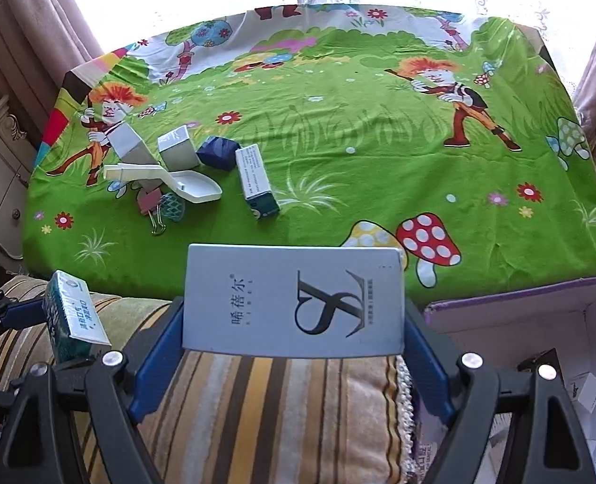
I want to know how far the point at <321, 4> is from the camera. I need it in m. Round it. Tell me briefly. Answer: The point at <321, 4> appears at a camera distance of 0.50 metres.
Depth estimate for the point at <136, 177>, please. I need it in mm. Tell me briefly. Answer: From where the picture was taken, the point at <136, 177> is about 232 millimetres away.
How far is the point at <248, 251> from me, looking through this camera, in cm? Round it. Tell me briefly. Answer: From the viewpoint of this photo, the point at <248, 251> is 11 centimetres away.
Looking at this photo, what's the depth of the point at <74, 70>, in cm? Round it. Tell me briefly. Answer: Looking through the camera, the point at <74, 70> is about 37 centimetres away.
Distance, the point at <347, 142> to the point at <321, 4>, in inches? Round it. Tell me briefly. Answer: distance from the point at <347, 142> to the point at <321, 4> is roughly 18 inches
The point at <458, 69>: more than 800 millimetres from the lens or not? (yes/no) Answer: no
